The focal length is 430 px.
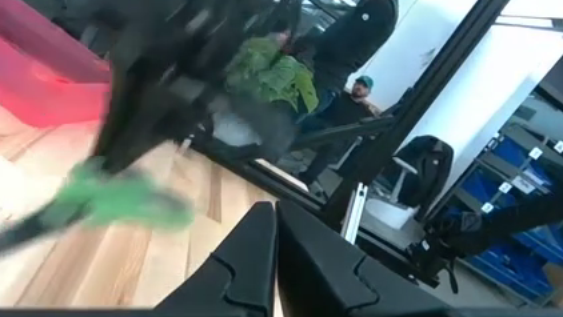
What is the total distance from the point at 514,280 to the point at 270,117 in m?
4.839

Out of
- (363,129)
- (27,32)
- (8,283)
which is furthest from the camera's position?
(363,129)

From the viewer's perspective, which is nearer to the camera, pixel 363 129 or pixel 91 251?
pixel 91 251

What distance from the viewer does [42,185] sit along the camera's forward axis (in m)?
0.403

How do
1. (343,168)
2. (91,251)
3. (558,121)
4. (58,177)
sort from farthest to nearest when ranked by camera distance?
(558,121) > (343,168) > (58,177) > (91,251)

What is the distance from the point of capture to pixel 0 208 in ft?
1.123

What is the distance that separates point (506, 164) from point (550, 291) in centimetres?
140.0

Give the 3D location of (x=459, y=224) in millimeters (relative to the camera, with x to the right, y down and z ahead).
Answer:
(350, 130, 897)

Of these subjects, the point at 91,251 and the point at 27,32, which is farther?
the point at 27,32

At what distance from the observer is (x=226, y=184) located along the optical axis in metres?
0.708

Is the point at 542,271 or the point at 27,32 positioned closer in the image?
the point at 27,32

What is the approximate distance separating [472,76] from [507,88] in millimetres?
299

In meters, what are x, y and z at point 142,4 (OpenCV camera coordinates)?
(-0.070, -0.077, 0.208)

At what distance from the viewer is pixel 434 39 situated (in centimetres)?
391.2

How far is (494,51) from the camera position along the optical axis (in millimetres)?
3735

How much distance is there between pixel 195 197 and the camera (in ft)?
1.941

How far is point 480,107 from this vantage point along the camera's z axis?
150.32 inches

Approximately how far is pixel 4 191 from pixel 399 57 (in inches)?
155.27

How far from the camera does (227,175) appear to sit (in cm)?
75.1

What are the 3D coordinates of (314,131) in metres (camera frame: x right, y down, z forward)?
(0.058, -0.051, 0.813)

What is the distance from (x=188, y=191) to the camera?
60.0cm

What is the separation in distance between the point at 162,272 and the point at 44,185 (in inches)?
5.66

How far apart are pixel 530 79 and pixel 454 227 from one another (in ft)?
11.275
